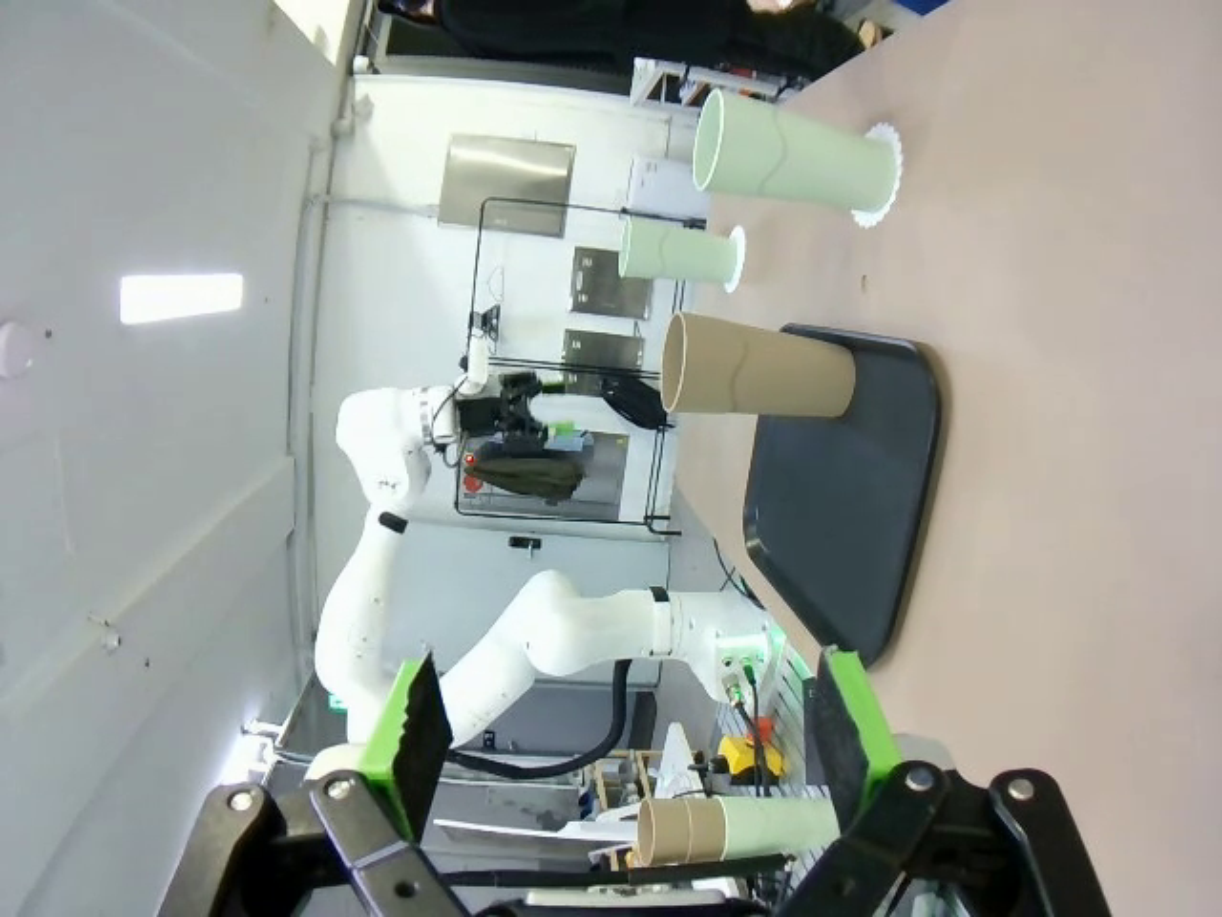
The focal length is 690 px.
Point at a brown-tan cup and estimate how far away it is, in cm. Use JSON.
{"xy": [722, 367], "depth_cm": 54.5}
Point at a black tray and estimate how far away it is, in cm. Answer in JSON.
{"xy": [837, 488], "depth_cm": 59.8}
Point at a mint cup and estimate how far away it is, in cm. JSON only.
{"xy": [757, 151], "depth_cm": 48.1}
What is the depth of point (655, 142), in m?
3.980
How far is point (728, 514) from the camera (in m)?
0.899
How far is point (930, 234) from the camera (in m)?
0.460
